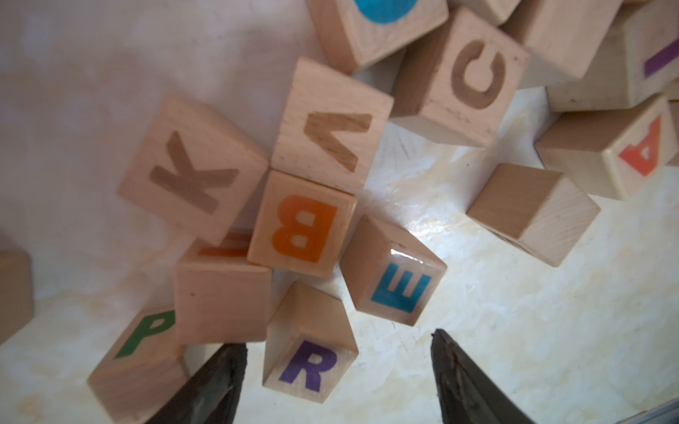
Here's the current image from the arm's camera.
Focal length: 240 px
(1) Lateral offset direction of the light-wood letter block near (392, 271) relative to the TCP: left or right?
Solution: Right.
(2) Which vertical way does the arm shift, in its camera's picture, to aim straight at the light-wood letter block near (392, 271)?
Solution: Up.
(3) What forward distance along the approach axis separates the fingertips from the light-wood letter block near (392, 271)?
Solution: Roughly 0.6 centimetres.
